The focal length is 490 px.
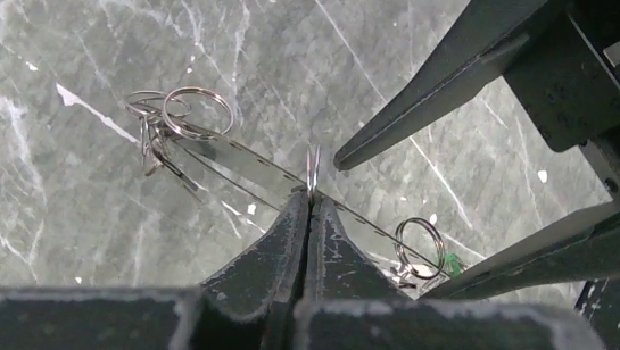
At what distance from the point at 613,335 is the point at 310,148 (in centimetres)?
28.4

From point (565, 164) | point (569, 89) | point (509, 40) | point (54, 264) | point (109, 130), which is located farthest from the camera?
point (565, 164)

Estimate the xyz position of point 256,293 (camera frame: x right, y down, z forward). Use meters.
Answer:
(-0.008, 0.019, 0.079)

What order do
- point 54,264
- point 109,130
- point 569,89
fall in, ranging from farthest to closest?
point 109,130 > point 54,264 > point 569,89

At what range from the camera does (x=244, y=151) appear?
15.12 inches

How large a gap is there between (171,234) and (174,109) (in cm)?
9.6

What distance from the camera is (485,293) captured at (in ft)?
0.513

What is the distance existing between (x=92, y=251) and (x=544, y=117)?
30.9cm

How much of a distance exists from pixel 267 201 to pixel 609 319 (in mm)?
288

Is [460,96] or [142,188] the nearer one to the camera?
[460,96]

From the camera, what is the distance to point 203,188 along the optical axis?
1.231 feet

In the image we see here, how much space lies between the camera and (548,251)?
0.142m

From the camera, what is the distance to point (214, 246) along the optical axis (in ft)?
1.206

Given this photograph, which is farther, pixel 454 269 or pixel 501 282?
pixel 454 269

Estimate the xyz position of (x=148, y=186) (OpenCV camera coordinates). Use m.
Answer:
(-0.119, 0.008, 0.371)

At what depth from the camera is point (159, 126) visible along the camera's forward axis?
1.250 ft

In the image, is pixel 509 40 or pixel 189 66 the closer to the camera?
pixel 509 40

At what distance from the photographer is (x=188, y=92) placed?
0.389 metres

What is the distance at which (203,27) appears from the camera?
1.319ft

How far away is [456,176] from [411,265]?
0.084m

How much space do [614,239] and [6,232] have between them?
371 mm

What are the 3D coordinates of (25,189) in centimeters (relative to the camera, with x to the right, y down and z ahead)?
(-20.3, 1.0, 36.1)

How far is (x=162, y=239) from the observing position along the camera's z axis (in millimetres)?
365
